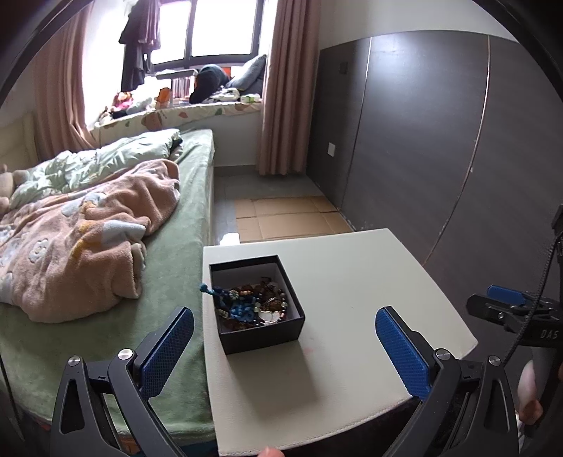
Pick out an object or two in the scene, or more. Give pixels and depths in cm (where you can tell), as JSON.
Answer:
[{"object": "white table", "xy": [352, 281], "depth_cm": 37.6}, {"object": "crumpled pink blanket", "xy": [88, 239]}, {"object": "dark panelled wall", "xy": [440, 141], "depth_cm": 59.2}, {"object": "black open box", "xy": [260, 336], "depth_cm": 24.4}, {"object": "bed", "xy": [190, 218], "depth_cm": 50.0}]

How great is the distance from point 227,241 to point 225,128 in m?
1.02

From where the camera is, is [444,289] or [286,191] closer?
[444,289]

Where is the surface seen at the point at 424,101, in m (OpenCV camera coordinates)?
(0.575, -0.583, 0.598)

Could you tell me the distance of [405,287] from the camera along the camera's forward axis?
36.7 centimetres

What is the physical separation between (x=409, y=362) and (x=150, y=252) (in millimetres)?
456

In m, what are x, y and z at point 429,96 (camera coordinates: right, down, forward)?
(0.583, -0.594, 0.562)

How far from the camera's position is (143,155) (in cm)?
66.2

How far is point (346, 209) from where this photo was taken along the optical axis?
53.55 inches

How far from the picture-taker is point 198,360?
243 millimetres

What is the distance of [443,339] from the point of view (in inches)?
10.68

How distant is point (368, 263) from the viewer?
416mm

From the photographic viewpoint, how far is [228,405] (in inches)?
7.80

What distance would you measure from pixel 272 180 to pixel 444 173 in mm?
1385

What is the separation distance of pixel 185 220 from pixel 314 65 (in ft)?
5.39

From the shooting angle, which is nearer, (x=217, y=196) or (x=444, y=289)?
(x=444, y=289)

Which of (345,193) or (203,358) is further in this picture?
(345,193)

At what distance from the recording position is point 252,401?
20.7 centimetres
